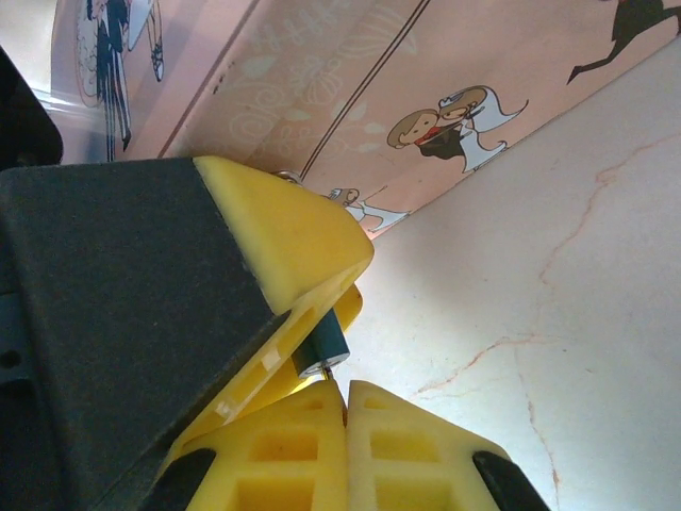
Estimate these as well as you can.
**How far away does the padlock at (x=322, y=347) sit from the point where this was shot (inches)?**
4 in.

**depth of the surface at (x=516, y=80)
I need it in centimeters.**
9 cm.

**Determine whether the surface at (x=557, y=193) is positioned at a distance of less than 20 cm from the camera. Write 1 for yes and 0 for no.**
1

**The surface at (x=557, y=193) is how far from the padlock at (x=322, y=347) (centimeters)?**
7 cm.

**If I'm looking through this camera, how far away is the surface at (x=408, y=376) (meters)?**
0.14 m.

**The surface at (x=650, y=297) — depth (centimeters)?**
9 cm.

